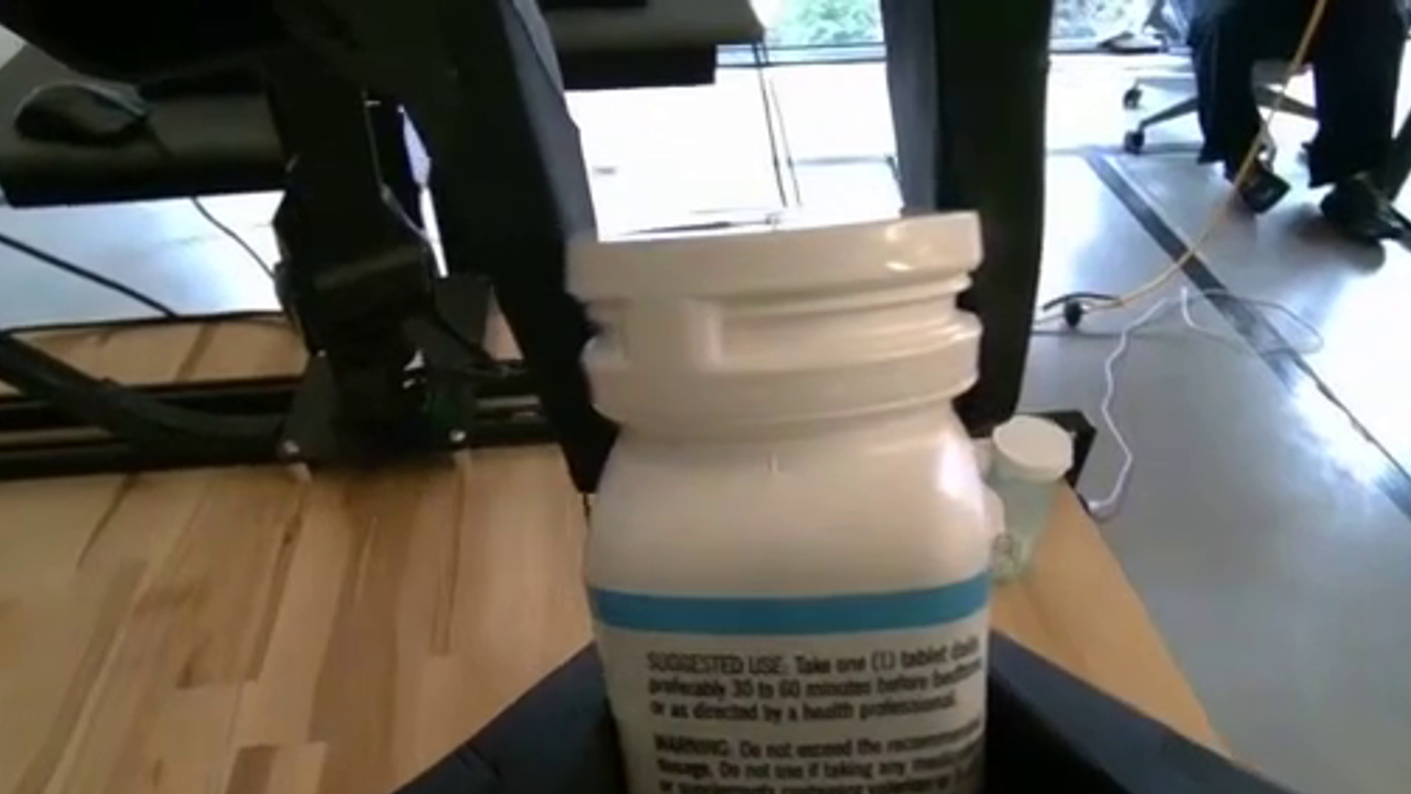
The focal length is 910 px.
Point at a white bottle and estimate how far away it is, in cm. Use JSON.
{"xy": [781, 360], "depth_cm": 7.1}
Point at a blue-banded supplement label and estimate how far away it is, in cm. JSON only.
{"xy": [798, 702], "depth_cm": 7.6}
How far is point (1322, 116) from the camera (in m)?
2.50
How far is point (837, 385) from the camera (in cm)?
7.2
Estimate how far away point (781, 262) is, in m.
0.07
